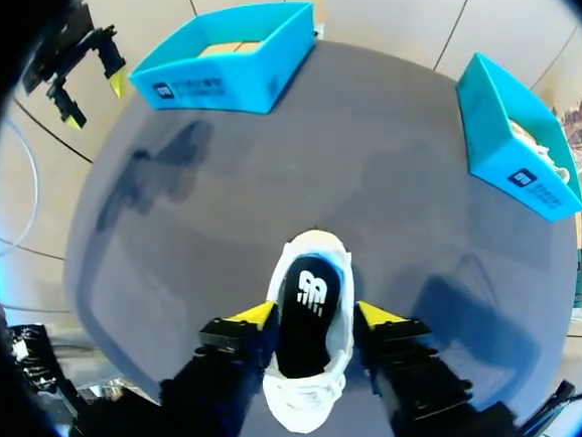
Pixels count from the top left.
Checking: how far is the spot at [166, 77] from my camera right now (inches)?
About 12.1 in.

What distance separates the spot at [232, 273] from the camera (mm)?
About 302 mm.

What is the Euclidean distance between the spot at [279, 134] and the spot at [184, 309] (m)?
About 0.339 m.

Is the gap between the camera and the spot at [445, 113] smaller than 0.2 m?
No.

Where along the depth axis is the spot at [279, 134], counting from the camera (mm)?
About 355 mm.

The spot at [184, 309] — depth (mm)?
About 295 mm.

